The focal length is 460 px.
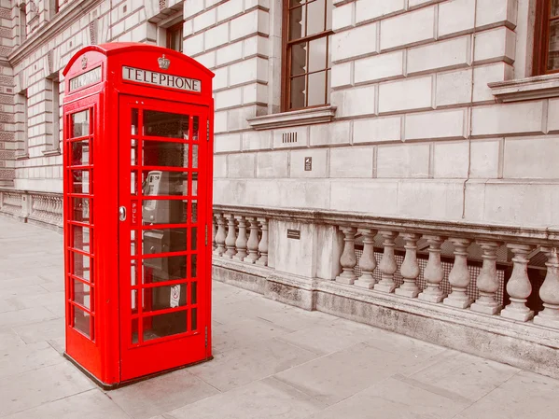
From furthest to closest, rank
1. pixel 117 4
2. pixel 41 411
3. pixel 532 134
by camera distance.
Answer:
pixel 117 4 > pixel 532 134 > pixel 41 411

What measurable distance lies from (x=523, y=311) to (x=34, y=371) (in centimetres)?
429

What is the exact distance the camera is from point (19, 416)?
3.12 m

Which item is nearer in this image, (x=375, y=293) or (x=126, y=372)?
(x=126, y=372)

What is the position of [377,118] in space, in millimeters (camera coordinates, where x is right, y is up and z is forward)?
(1345, 1243, 6342)

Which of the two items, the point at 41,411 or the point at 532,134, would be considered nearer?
the point at 41,411

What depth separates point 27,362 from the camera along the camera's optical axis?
13.3ft

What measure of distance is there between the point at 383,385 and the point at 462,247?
1697 millimetres

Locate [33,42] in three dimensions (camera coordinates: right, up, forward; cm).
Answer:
(-1015, 689, 1906)

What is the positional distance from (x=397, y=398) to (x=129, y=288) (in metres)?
2.20

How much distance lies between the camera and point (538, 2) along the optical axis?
205 inches

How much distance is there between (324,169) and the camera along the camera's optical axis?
7.07 metres

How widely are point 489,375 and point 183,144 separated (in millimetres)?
3217

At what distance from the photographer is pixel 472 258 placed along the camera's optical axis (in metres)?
5.15

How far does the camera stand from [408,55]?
5975mm

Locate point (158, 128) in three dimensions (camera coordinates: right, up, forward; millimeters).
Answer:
(-959, 642, 3653)

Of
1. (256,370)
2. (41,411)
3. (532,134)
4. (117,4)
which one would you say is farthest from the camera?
(117,4)

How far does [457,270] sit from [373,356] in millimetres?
1240

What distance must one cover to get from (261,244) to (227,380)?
3.14 m

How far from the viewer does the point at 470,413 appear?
3.23 metres

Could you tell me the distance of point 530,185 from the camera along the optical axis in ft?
15.4

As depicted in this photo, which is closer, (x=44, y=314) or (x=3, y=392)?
(x=3, y=392)

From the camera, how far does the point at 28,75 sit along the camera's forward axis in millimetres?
20214
